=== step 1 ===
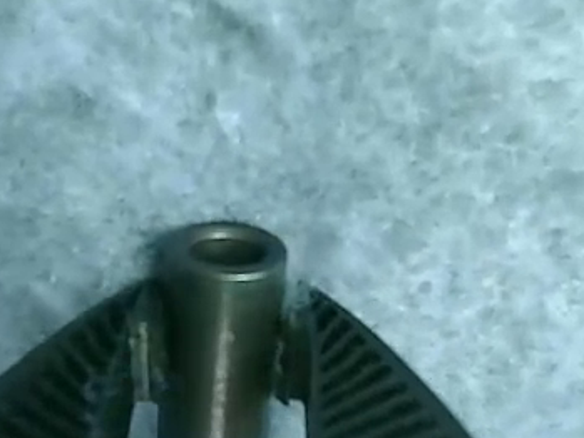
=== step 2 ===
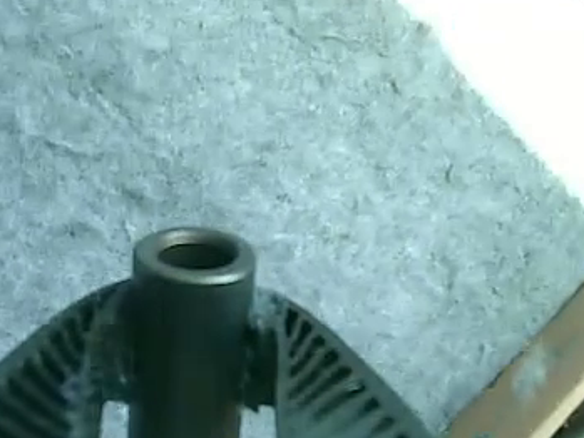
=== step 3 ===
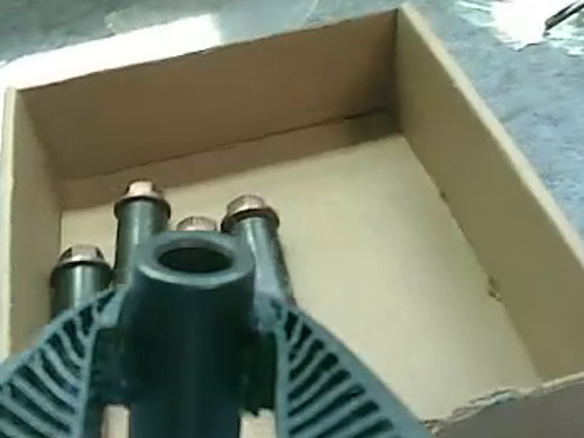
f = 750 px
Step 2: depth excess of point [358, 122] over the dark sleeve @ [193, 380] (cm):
20.0
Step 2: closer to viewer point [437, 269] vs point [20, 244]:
point [20, 244]
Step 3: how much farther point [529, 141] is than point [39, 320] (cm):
8.1
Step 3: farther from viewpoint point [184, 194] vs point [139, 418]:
point [184, 194]
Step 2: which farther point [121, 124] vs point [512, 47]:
point [512, 47]
